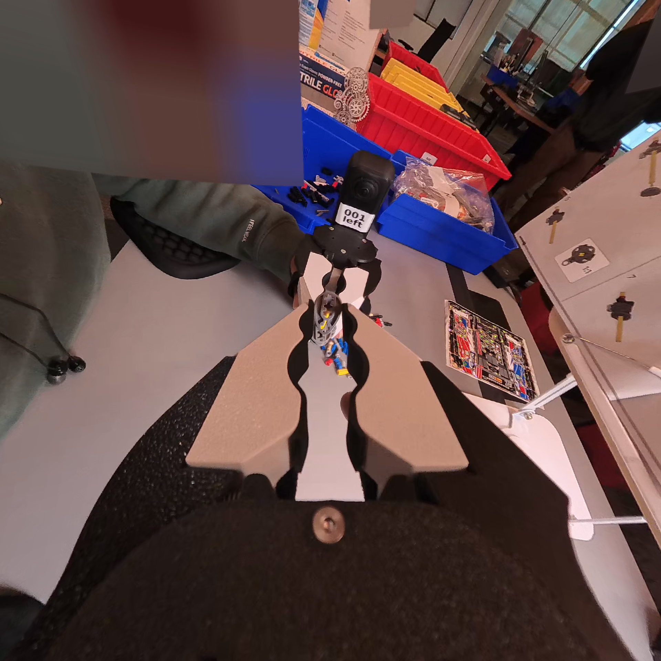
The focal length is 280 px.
Which is at a greater distance from the camera, the sticker sheet @ column 490, row 352 or the point at column 37, row 231?
(A) the point at column 37, row 231
(B) the sticker sheet @ column 490, row 352
=> (B)
What's the camera's distance to the point at column 495, row 148?
(A) 15848 mm
(B) 33643 mm
(C) 7466 mm
(D) 3517 mm
=> (D)
What distance separates the point at column 83, row 209 from the camera?
(A) 151 mm
(B) 87 mm
(C) 449 mm
(D) 260 mm
=> (D)
Is it the point at column 631, row 141 or the point at column 113, row 349 that's farther from the camera?
(A) the point at column 113, row 349
(B) the point at column 631, row 141
=> (B)
